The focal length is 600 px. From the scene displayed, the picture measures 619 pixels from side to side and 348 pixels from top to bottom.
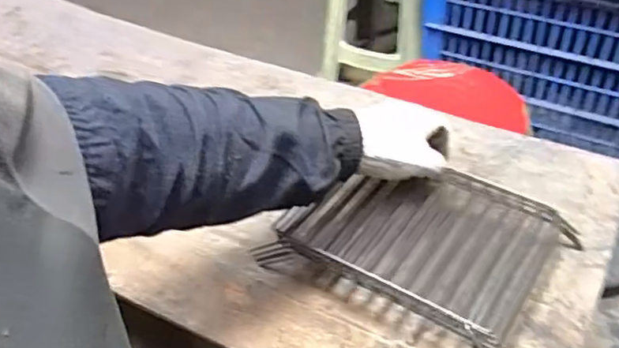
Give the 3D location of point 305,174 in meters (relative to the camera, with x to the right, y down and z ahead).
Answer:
(-0.003, 0.000, 0.558)

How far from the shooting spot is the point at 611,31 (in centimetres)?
131.4

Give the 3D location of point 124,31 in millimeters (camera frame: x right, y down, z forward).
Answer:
(-331, -254, 1115)

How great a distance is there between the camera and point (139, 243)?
2.269 feet

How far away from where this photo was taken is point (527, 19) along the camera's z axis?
4.635 ft

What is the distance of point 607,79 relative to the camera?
138.9cm

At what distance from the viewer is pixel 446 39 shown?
153.6 cm

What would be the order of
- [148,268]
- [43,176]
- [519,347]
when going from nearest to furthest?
[43,176] → [519,347] → [148,268]

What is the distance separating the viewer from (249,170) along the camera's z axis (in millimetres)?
524

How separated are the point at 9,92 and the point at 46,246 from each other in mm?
84

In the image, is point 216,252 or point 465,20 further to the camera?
point 465,20

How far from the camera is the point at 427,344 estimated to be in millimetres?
580

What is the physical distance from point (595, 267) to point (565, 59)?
90.9 cm

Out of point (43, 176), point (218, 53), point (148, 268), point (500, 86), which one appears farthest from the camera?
point (500, 86)

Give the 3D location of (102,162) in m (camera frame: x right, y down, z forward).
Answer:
(-0.133, -0.007, 0.399)

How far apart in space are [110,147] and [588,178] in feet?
1.97

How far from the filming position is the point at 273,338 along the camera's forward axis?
1.955ft

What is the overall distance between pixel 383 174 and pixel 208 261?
0.22 m

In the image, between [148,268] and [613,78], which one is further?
[613,78]

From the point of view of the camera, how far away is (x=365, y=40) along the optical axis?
2.04 meters

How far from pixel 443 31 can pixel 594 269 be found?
1.00 meters

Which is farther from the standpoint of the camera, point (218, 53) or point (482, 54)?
point (482, 54)

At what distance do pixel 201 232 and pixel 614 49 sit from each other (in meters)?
1.09
